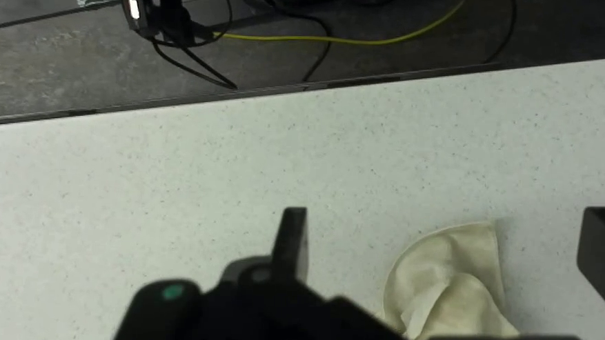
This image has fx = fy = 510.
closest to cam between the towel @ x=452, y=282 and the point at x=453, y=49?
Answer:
the towel @ x=452, y=282
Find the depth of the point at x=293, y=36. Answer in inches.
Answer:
52 inches
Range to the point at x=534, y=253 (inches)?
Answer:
19 inches
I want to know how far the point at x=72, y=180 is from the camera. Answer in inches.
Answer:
20 inches
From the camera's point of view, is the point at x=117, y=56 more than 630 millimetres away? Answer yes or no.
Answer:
yes
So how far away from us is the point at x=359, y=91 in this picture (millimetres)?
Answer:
463 millimetres
